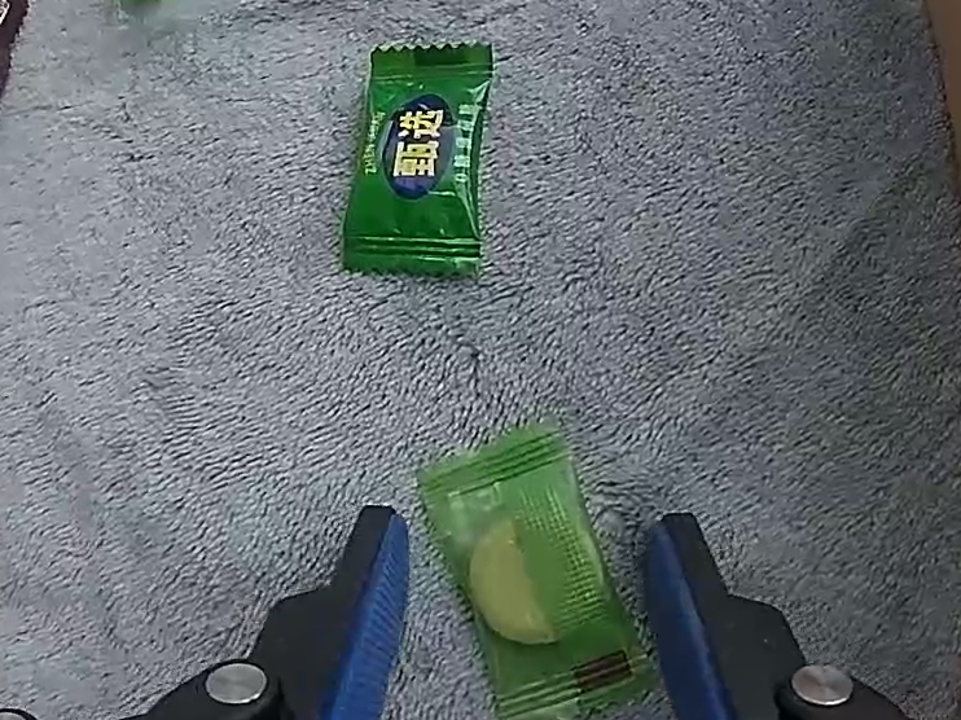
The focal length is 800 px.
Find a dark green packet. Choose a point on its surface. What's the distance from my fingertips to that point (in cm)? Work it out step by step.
Where the fingertips would meet: pixel (524, 551), depth ≈ 12.9 cm
Dark green packet: pixel (422, 112), depth ≈ 14.5 cm
Forward = object depth − fingertip depth = 14.5 − 12.9 = 1.6 cm
Right of the fingertips ≈ -1.9 cm
Down from the fingertips ≈ -7.8 cm
Straight-line distance = √(forward² + right² + down²) = √(1.6² + (-1.9)² + (-7.8)²) = 8.2 cm
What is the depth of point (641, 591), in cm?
12.1
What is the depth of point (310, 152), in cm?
14.8
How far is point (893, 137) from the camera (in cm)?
14.8
